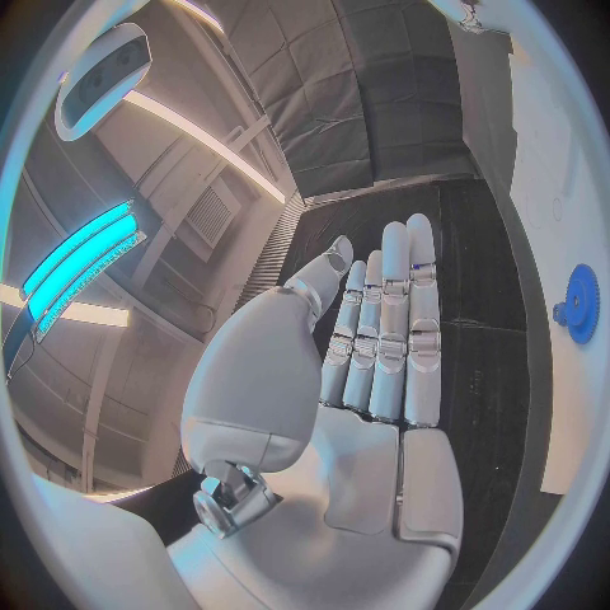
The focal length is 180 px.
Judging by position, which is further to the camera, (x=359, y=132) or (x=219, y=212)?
(x=219, y=212)

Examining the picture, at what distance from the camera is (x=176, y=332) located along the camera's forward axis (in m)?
1.229

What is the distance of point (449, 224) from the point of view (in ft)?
2.249

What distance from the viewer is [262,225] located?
1838 millimetres

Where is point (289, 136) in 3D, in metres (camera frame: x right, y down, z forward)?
(-0.135, -0.922, 0.959)

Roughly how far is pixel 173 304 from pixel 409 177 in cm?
200.2

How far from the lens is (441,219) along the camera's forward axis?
71.8cm

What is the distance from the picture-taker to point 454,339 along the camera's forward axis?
1.790 feet

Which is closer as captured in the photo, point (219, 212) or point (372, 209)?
point (372, 209)

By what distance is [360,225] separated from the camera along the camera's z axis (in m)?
0.975

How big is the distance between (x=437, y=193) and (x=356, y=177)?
0.542 metres

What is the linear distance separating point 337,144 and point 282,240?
684mm

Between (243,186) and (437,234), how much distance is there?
188.1cm

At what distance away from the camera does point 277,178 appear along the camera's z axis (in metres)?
2.084

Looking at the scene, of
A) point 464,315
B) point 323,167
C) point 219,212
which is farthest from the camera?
point 219,212

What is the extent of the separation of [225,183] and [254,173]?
423 mm

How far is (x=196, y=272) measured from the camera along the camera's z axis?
4.519ft

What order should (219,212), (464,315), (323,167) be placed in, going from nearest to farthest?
(464,315)
(323,167)
(219,212)

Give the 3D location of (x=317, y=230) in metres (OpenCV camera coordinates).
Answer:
(0.056, -0.416, 1.146)

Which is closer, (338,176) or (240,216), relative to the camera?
(338,176)

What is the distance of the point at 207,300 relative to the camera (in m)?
1.446

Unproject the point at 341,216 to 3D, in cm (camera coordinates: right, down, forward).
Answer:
(21.6, -48.0, 109.0)

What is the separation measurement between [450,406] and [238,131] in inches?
108.18
